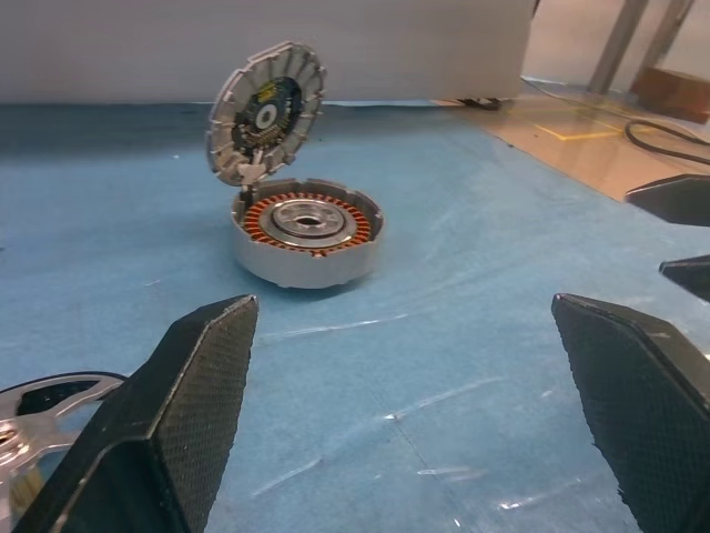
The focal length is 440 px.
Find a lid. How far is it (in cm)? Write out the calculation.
Pixel: (264, 110)
Edge pixels: (232, 184), (294, 43)
Span in the image = sqrt((294 - 232)^2 + (184 - 43)^2) = 154 px
True span: about 9.1 cm
Distance from the camera = focal length * true span / span in the image = 440 * 9.1 / 154 = 26.0 cm
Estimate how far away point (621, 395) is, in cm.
7.5
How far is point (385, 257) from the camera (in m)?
0.30
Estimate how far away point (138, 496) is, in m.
0.06
